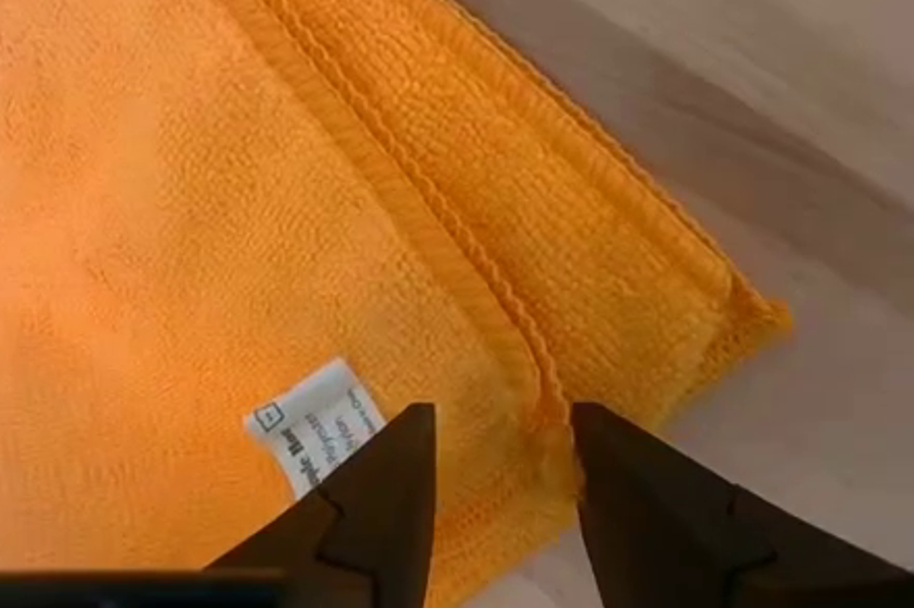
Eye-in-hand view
what's the side-to-side gap from the fingers to the white label
(in centimeters) Leave out the unit. Count right as positive.
-3.7
Tell me whether the jaws would still fall short of the white label once pushed 4.5 cm along their axis. Yes or no?
no
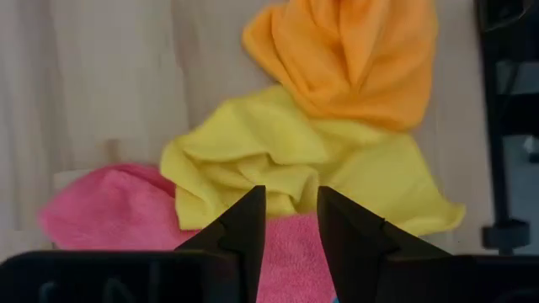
what's the side-to-side gap from the fingers to the yellow towel at 253,160
(in centimeters) Leave out the unit. Count right as positive.
-2.8
Tell me whether the jaws would still fall short of the yellow towel at 253,160 once pushed 30 cm along their axis. Yes or no?
no
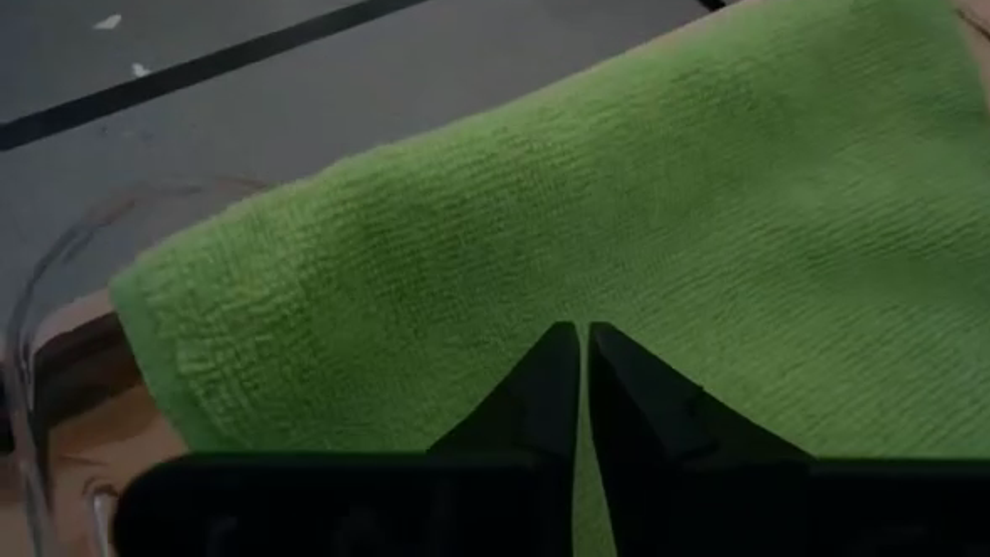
what's the side-to-side gap from the fingers to the green towel at 674,170
(in centimeters) Leave out the unit. Positive means right.
2.0
Tell me whether the jaws would still fall short of the green towel at 674,170 once pushed 6 cm along their axis. Yes or no?
no
